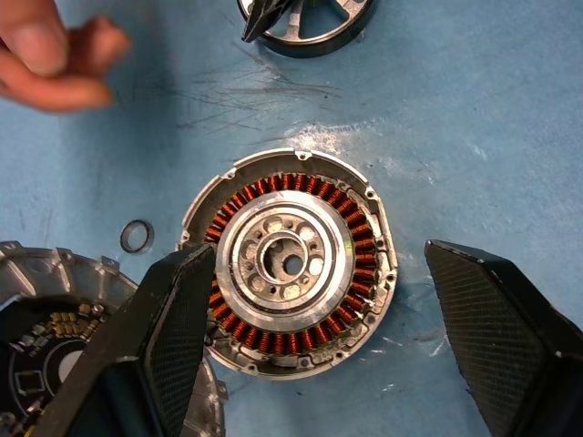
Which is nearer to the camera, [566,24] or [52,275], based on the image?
[52,275]

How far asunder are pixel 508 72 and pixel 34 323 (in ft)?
0.709

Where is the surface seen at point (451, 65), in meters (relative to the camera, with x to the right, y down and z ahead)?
(0.081, -0.081, 0.181)

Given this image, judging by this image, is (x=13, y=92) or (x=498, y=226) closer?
(x=13, y=92)

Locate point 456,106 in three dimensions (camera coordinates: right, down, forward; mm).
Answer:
(81, -57, 174)

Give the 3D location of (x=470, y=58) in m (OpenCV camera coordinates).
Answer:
(0.090, -0.083, 0.179)

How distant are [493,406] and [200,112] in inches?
7.84

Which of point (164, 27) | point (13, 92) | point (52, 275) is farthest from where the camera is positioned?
point (164, 27)

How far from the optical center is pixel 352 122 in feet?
0.613

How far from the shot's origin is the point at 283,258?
153 millimetres

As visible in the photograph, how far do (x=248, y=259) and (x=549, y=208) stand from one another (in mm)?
131

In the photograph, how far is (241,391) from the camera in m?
0.169

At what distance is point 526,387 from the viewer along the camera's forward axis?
0.064 meters

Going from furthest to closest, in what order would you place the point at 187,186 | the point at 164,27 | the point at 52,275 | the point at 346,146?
1. the point at 164,27
2. the point at 187,186
3. the point at 346,146
4. the point at 52,275

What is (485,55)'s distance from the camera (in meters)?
0.177

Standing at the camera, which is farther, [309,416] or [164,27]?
[164,27]

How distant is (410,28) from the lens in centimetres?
19.2

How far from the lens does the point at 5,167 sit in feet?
0.819

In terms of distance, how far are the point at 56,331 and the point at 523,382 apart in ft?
0.374

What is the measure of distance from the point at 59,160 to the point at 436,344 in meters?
0.252

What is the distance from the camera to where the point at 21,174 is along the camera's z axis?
24.4 cm

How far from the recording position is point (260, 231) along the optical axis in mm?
151

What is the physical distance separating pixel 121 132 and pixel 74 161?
0.128 ft
